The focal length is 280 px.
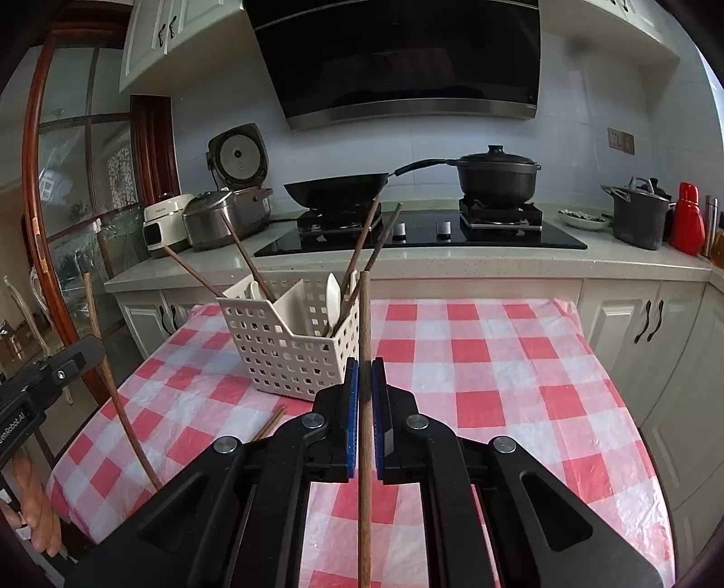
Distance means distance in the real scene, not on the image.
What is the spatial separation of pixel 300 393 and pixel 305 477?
283mm

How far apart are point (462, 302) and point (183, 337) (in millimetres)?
590

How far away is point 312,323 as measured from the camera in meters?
0.360

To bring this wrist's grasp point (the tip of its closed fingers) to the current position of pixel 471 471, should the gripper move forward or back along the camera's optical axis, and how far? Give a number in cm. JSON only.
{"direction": "back", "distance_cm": 6.5}

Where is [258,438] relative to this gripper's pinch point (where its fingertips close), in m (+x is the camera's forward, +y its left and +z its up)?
(0.149, 0.122, -0.124)

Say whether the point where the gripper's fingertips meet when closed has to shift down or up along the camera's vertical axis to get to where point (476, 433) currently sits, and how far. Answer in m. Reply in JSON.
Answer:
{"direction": "down", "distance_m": 0.109}

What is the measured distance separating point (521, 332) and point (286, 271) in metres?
0.377

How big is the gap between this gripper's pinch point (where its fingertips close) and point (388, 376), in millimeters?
249

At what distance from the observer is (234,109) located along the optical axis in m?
0.937

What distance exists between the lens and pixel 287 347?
0.294 meters

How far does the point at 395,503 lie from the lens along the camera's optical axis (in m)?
0.203

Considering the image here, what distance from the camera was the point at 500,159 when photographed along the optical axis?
0.574m

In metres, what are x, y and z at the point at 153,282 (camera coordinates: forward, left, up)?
(0.679, 0.645, 0.052)

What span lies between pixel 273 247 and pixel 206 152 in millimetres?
865

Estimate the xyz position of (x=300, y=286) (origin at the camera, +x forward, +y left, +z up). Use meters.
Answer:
(0.337, 0.077, 0.016)

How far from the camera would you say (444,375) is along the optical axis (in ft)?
1.157

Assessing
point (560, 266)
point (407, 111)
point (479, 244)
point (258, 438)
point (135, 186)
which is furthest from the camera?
point (135, 186)

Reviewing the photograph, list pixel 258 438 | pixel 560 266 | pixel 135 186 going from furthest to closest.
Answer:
pixel 135 186 > pixel 560 266 > pixel 258 438

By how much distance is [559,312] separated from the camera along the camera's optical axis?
43.8 centimetres

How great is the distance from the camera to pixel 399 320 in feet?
1.621

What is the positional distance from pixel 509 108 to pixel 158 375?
1.225 metres

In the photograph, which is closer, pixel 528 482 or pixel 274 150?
pixel 528 482

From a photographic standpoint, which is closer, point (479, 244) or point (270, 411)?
point (270, 411)

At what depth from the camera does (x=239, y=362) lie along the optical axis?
1.394 ft

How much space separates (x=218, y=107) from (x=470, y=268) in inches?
50.66

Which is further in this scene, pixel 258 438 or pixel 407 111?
pixel 407 111

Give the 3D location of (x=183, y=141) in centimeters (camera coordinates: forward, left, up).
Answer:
(103.9, 92.5, 81.0)
